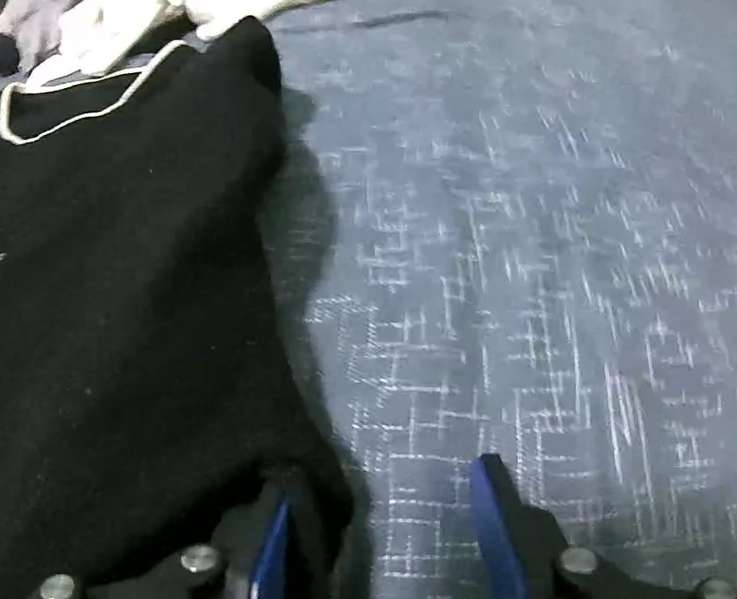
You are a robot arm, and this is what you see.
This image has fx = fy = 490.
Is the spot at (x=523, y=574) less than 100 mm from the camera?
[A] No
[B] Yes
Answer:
B
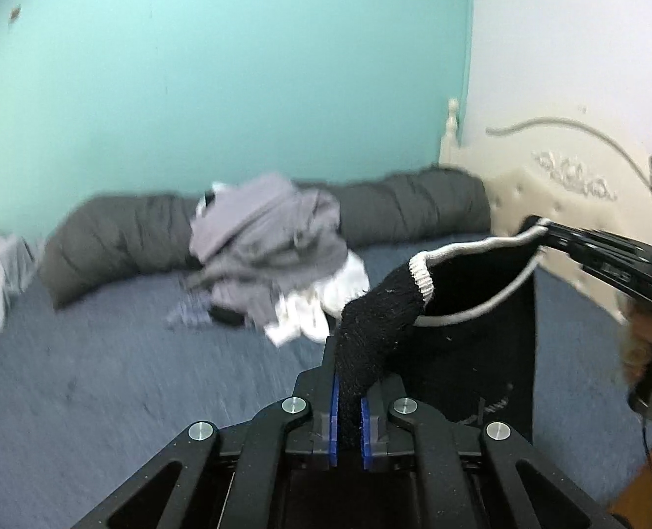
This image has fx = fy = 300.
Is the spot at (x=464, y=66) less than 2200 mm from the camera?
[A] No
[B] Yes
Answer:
B
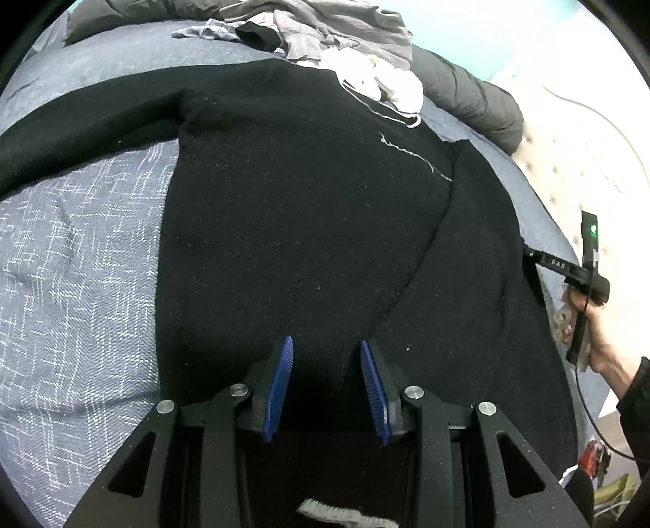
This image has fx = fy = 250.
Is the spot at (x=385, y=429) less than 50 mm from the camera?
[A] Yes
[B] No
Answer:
B
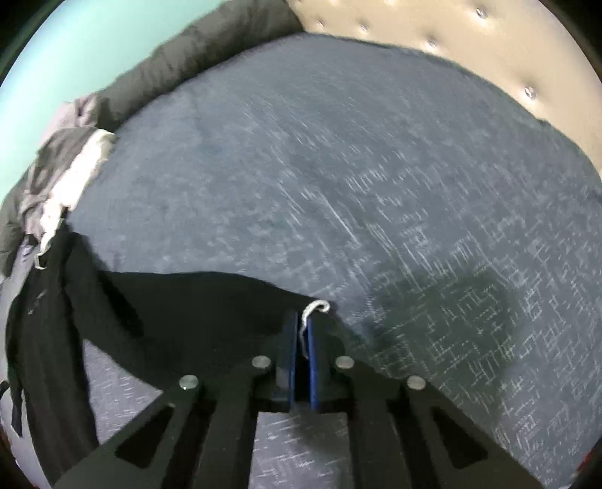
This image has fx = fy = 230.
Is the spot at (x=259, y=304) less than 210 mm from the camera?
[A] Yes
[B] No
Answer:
A
